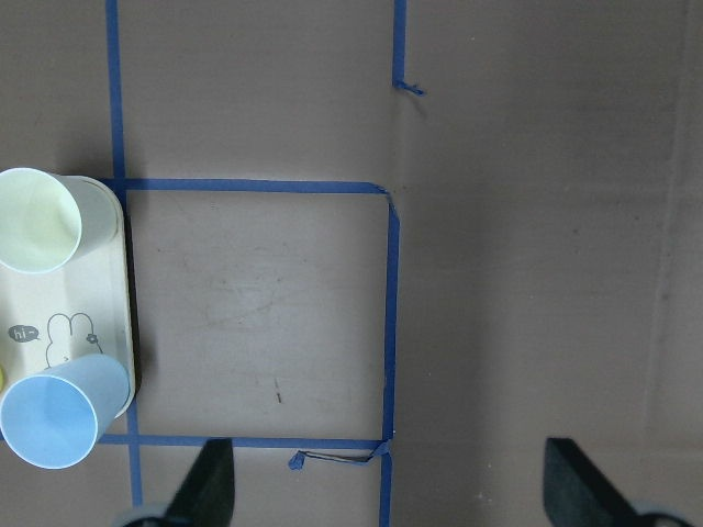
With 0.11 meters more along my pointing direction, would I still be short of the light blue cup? yep
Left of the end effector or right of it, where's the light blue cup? left
